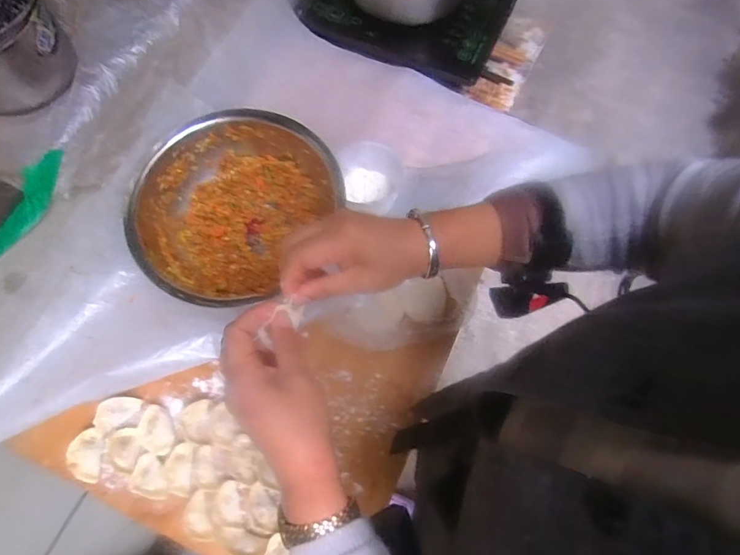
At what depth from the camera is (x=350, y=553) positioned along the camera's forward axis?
0.940 feet

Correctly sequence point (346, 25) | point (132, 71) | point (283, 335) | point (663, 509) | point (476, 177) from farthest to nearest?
point (346, 25), point (476, 177), point (132, 71), point (283, 335), point (663, 509)

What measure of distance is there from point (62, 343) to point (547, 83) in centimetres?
196.5

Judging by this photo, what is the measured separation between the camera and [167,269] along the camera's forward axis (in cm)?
56.8

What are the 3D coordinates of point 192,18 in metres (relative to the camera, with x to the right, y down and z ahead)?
(-0.235, -0.340, 0.580)

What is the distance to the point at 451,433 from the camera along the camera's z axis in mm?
462

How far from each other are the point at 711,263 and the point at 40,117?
629 millimetres

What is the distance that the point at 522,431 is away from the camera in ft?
0.986

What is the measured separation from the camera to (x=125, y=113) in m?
0.547

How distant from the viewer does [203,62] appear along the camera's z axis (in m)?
0.629

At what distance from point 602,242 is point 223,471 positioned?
49.4cm

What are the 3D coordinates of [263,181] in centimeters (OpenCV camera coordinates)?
(-16.3, -14.5, 66.9)

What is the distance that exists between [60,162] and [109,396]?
0.286 m

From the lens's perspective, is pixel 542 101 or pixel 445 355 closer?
pixel 445 355

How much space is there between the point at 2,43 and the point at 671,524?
24.96 inches

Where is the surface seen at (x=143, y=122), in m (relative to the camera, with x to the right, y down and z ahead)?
(-0.304, -0.206, 0.586)

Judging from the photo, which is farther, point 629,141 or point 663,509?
point 629,141

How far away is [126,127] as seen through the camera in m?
0.561

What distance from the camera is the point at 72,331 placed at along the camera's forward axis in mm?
579

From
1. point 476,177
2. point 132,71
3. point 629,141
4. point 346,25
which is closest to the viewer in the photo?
point 132,71

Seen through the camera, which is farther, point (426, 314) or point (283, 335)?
point (426, 314)

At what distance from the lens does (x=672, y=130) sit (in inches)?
71.11

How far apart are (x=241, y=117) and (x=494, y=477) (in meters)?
0.552
